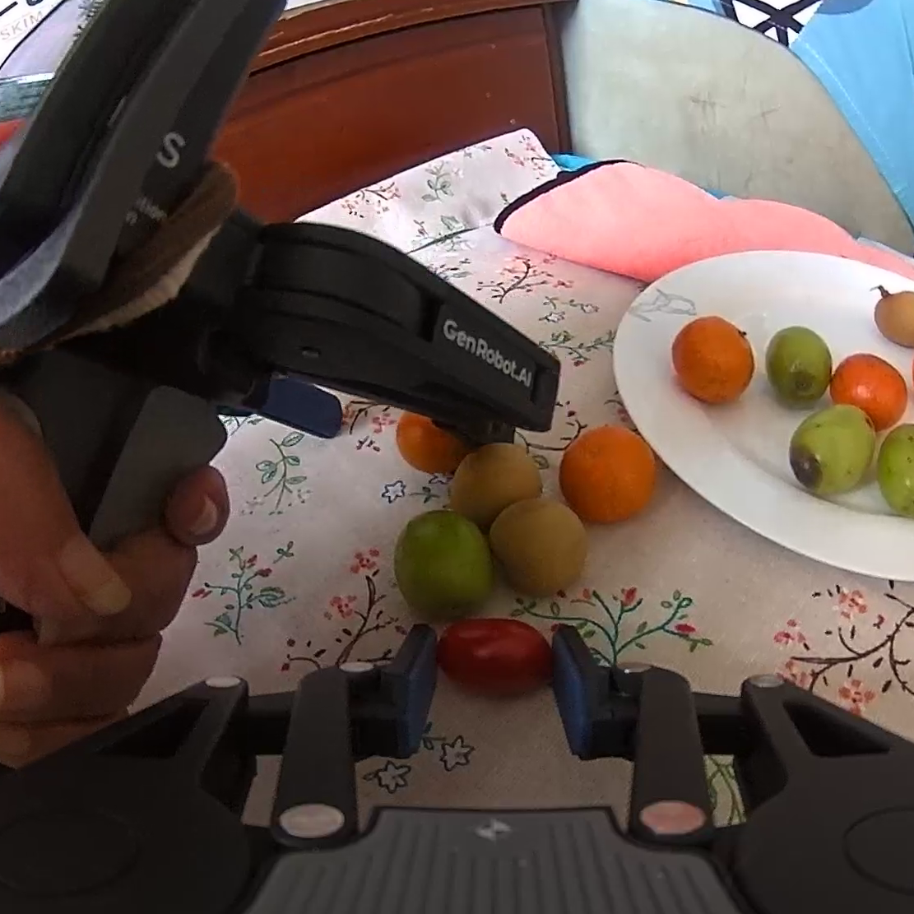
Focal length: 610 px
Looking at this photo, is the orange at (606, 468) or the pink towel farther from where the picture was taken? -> That's the pink towel.
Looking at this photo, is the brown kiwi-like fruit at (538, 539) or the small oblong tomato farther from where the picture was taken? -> That's the brown kiwi-like fruit.
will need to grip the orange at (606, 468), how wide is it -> Probably around 31 mm.
